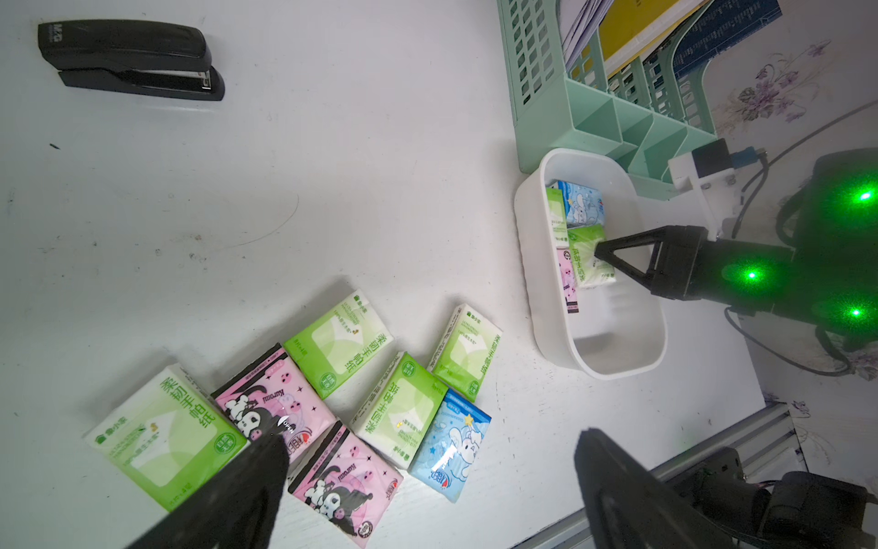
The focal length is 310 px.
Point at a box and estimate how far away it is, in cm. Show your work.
Pixel: (391, 420)
Opposite edges: (373, 389), (427, 427)
Size in the image = √((427 − 373)² + (427 − 389)²) = 66 px
True size ≈ 5.5 cm
Distance = focal length × true size / size in the image = 310 × 5.5 / 66 = 25.8 cm
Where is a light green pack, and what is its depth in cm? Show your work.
Pixel: (345, 338)
Opposite edges: (321, 317), (358, 369)
Size in the image = √((358 − 321)² + (369 − 317)²) = 64 px
True size ≈ 5.1 cm
Distance = focal length × true size / size in the image = 310 × 5.1 / 64 = 24.7 cm
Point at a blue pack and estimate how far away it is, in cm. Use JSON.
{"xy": [443, 460], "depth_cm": 26.7}
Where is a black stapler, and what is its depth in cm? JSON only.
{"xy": [147, 58], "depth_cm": 23.3}
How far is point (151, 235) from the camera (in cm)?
24.1
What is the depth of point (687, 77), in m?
0.514
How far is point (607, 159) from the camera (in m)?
0.385
